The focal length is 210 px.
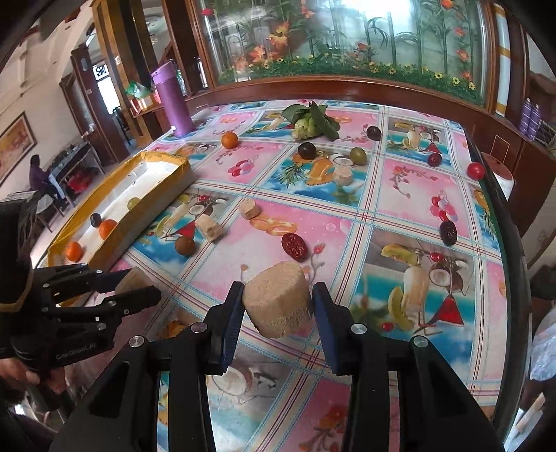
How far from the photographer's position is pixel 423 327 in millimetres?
128

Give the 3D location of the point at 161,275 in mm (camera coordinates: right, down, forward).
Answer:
(-125, 48, 206)

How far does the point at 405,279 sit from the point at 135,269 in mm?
239

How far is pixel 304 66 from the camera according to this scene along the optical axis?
0.976 m

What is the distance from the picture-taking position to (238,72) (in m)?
1.136

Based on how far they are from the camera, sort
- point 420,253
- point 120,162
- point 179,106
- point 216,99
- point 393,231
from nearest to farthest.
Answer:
point 420,253 < point 393,231 < point 179,106 < point 216,99 < point 120,162

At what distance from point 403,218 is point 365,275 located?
8.6cm

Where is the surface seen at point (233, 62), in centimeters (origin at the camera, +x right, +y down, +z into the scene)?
(-29.2, -116.3, 110.0)

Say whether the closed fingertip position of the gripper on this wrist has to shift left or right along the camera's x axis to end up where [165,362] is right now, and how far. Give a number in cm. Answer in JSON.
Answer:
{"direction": "left", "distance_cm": 4.1}

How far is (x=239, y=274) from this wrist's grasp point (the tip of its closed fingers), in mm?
74

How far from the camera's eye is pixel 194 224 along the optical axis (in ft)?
0.826

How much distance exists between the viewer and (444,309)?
131 millimetres

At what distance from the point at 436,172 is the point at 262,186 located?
263 millimetres

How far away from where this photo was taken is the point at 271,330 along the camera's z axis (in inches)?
3.86

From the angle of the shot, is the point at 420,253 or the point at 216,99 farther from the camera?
the point at 216,99

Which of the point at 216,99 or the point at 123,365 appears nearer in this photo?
the point at 123,365

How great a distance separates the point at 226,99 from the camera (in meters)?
1.287

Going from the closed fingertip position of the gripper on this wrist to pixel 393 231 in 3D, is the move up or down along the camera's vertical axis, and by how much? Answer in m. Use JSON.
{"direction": "up", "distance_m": 0.038}

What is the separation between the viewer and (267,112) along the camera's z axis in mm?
462

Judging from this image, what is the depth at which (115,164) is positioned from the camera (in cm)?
296.1

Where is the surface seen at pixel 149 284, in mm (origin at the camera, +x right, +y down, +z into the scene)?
(-112, 47, 162)

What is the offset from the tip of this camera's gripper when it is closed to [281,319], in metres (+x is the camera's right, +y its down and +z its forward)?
(0.002, 0.005, -0.034)

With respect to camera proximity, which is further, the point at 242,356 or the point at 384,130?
the point at 384,130

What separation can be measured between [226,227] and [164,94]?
0.466 m

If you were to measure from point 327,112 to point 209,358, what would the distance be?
0.469m

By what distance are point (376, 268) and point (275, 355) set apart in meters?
0.112

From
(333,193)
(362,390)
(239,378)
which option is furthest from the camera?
(333,193)
